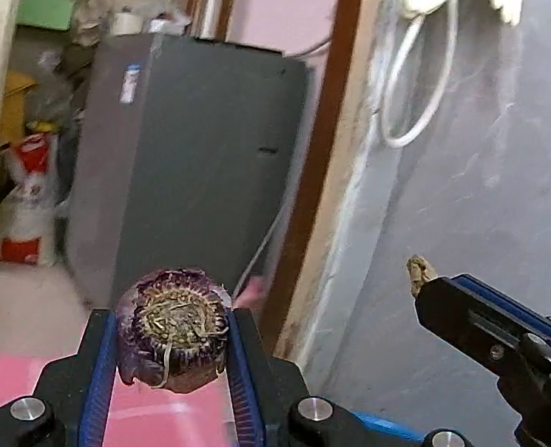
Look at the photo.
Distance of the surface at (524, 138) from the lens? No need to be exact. ~28 in
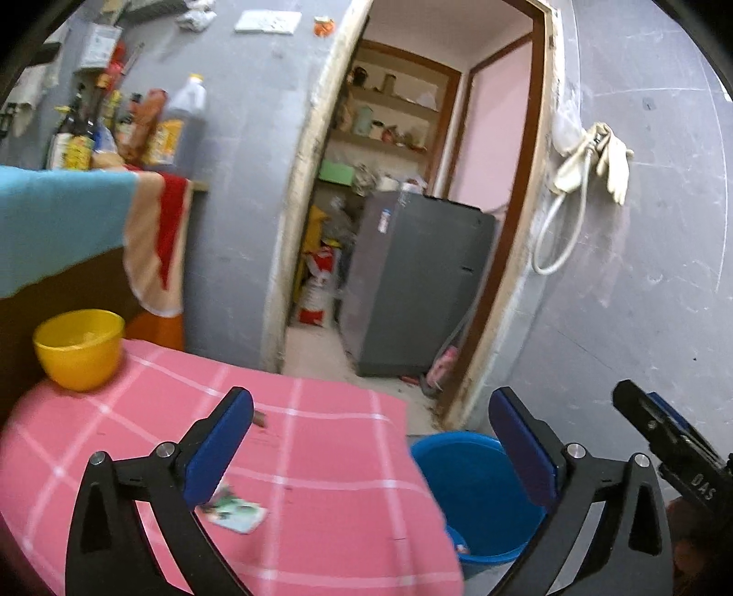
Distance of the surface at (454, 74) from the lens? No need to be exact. ~58 in
